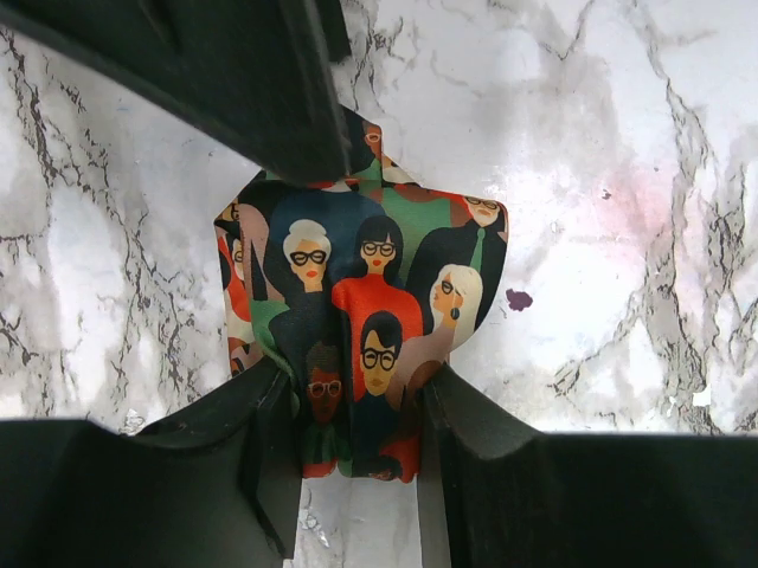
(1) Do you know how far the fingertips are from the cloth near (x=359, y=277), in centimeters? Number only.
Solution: 4.9
